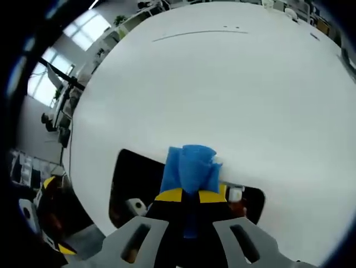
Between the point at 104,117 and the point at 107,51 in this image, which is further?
the point at 107,51

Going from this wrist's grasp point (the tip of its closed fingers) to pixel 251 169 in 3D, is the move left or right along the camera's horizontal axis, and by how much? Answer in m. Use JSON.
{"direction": "right", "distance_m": 0.066}

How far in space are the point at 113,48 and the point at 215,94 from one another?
2.606 feet

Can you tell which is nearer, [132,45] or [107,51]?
[132,45]

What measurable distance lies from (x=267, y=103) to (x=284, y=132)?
0.05 meters

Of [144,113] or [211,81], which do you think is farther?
[144,113]

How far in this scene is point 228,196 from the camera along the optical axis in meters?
0.11

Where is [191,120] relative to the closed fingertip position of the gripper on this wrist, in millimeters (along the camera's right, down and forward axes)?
(-3, -77, 32)

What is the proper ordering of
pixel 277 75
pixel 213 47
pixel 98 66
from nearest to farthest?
pixel 277 75 → pixel 213 47 → pixel 98 66

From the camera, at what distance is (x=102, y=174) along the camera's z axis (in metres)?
0.20

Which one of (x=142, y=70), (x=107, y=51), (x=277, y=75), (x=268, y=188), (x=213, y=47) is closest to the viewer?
(x=268, y=188)

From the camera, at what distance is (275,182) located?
4.00 inches

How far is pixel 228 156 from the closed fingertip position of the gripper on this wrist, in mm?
51

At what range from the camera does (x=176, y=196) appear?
88 millimetres

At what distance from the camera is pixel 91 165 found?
0.22 metres

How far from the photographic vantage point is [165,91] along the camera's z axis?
0.19 m

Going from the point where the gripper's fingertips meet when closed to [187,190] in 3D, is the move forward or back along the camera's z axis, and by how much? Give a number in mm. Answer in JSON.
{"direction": "back", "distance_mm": 28}

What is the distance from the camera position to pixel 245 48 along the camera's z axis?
16.5 centimetres

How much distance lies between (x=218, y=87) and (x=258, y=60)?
108 mm

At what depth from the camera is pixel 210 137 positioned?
14.5 cm

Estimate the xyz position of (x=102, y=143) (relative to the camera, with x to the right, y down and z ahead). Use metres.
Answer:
(-0.189, 0.017, 0.219)

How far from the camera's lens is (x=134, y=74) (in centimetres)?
24.9

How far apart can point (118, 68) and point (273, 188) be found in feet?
1.60

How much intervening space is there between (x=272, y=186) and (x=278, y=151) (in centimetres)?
4.3

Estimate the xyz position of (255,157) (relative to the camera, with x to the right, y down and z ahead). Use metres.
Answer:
(0.083, 0.025, 0.119)

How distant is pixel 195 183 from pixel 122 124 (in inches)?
7.26

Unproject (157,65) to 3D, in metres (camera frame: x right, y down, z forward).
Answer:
(-0.060, -0.159, 0.225)
